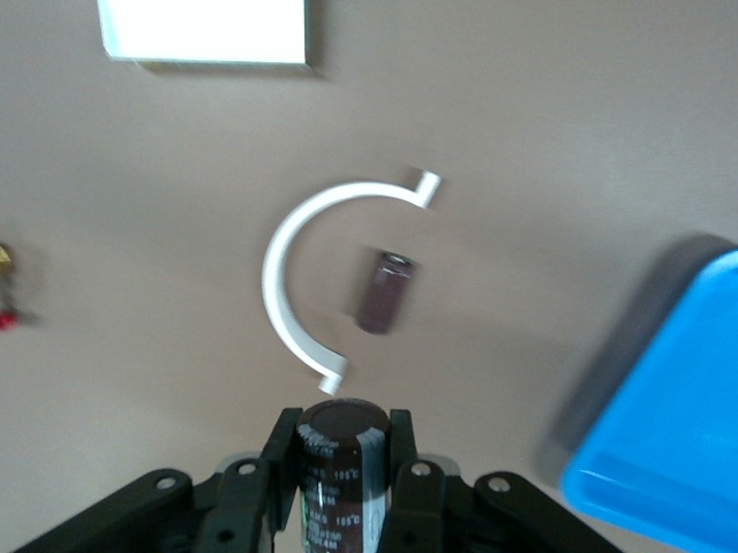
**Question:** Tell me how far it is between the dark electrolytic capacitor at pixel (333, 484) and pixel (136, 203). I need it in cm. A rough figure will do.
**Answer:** 31 cm

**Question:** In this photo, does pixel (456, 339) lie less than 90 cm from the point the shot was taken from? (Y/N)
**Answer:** Y

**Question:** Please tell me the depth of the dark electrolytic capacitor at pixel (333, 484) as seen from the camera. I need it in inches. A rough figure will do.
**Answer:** 5 in

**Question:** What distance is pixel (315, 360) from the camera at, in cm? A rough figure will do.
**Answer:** 37 cm

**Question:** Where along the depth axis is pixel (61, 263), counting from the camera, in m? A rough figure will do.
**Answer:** 0.38 m

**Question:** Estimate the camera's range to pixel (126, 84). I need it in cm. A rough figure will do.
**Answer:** 33 cm

